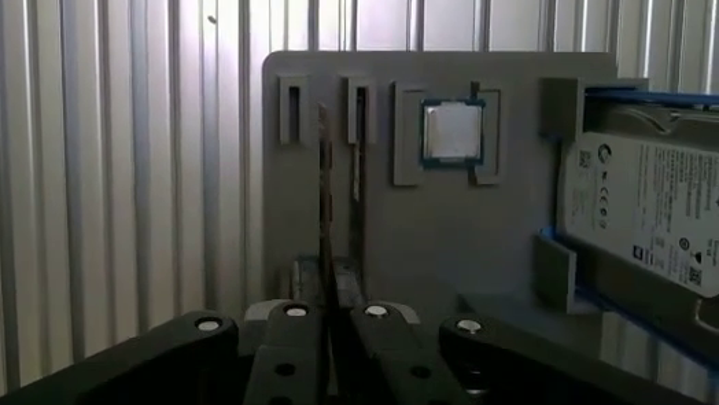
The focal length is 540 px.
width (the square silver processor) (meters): 0.032
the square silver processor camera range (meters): 0.299
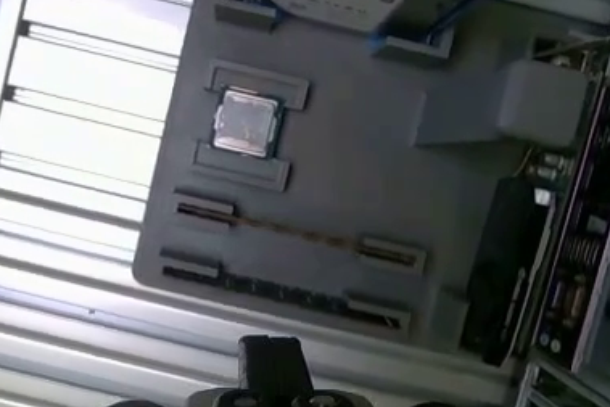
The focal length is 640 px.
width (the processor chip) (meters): 0.035
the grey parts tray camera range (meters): 0.370
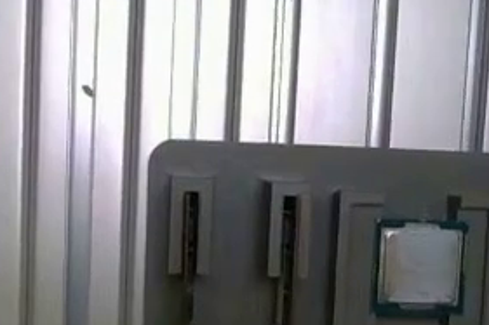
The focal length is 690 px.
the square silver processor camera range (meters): 0.263
